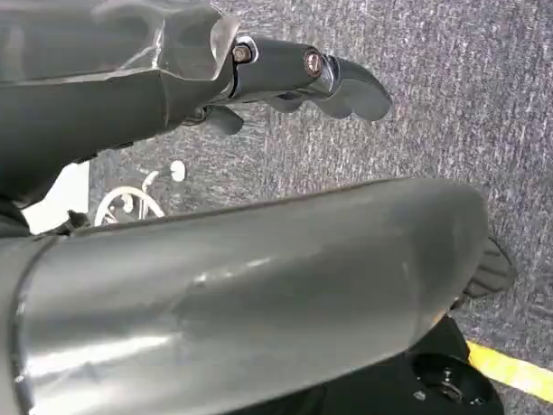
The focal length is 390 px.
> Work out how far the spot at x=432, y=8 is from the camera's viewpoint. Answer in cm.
~58.4 cm.
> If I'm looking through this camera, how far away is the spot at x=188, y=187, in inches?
~37.5 in.
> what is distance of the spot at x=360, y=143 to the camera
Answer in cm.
~68.0 cm.
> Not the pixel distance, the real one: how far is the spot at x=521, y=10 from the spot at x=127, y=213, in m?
~0.957 m.
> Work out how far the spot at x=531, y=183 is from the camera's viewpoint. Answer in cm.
~53.3 cm.
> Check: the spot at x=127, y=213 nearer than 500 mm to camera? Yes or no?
No.
